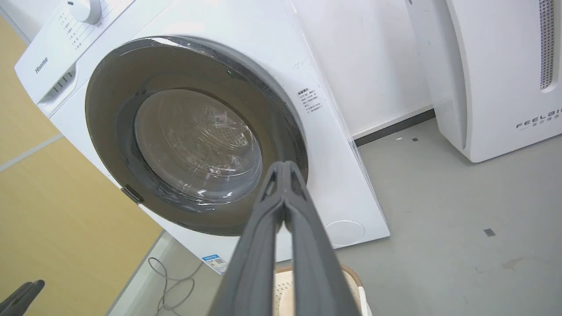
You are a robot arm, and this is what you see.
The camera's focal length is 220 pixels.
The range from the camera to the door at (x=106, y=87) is 39.4 centimetres.
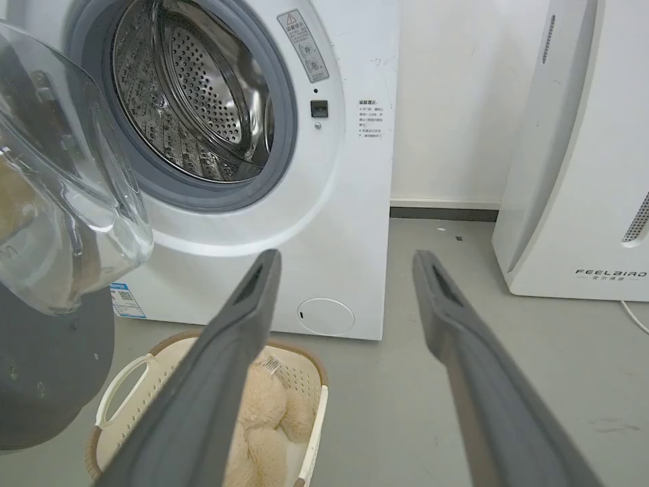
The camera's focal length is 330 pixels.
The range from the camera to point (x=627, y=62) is 44.0 centimetres.
